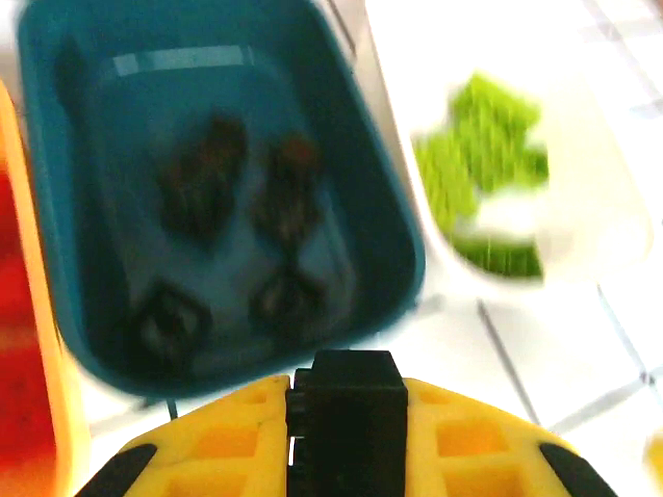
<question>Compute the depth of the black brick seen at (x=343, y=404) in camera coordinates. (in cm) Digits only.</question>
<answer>6.7</answer>
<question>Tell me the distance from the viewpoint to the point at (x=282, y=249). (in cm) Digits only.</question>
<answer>25.3</answer>
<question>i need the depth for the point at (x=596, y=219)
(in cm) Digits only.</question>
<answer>28.7</answer>
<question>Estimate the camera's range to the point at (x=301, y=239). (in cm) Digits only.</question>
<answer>24.6</answer>
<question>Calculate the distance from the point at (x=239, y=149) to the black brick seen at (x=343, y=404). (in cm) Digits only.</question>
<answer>20.5</answer>
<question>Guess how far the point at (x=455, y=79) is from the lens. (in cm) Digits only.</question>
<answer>34.6</answer>
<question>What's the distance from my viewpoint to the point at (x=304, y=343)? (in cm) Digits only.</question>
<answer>23.8</answer>
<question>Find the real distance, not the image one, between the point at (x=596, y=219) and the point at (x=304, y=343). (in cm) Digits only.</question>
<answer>22.0</answer>
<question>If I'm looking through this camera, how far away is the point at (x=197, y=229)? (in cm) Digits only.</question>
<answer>23.0</answer>
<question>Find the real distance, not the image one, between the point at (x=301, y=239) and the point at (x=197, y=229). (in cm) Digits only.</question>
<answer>6.0</answer>
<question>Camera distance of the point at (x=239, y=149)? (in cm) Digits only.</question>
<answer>24.5</answer>
